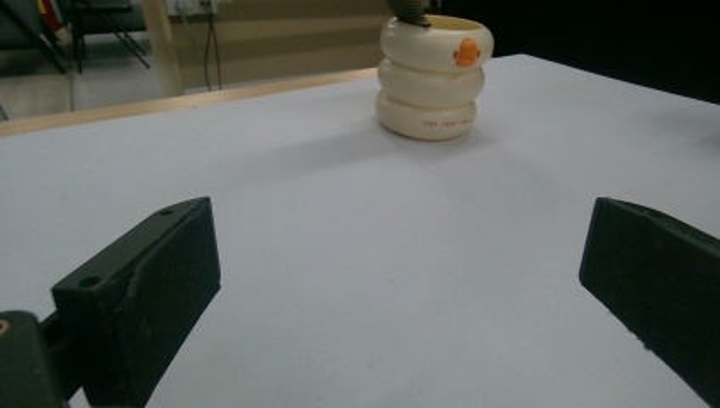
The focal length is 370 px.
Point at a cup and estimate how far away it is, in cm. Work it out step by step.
Pixel: (437, 77)
Edges: (381, 62), (483, 83)
Apparent size = sqrt((483 - 381)^2 + (83 - 62)^2) = 104 px
Physical size: about 9.6 cm
Depth = focal length * physical size / apparent size = 370 * 9.6 / 104 = 34.2 cm
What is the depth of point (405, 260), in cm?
22.8
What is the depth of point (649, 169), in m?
0.341
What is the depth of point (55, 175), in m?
0.285
